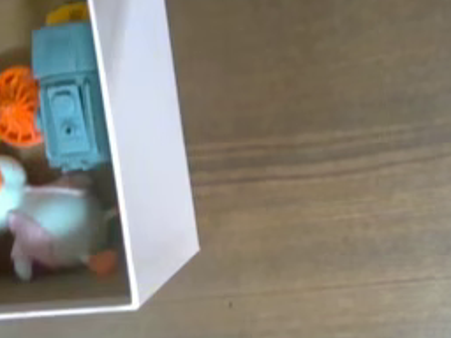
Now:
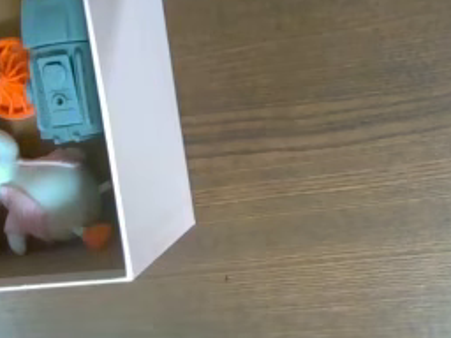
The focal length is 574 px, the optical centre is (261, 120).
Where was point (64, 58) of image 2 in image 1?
[73, 88]
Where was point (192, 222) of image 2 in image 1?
[197, 249]
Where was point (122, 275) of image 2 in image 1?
[127, 301]
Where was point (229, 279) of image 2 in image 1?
[233, 305]
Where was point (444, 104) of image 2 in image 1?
[446, 134]
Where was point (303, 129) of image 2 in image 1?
[307, 157]
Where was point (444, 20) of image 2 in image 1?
[445, 51]
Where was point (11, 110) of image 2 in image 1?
[20, 137]
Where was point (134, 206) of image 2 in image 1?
[141, 235]
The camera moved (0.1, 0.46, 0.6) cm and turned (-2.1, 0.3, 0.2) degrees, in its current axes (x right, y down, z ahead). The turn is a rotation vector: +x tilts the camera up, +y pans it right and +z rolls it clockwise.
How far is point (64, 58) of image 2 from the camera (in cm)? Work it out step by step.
Same point in image 1: (73, 88)
Lens distortion: small
With the camera's turn undone = (73, 88) rotated by (2.1, -0.3, -0.2) degrees = (69, 67)
Disparity in y = 67 - 58 = 9 px, too small to triangulate
Depth ≈ 29.9 cm
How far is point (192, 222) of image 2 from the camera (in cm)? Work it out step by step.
Same point in image 1: (197, 249)
Lens distortion: small
With the camera's turn undone = (197, 249) rotated by (2.1, -0.3, -0.2) degrees = (195, 227)
Disparity in y = 227 - 222 = 5 px, too small to triangulate
Depth ≈ 36.8 cm
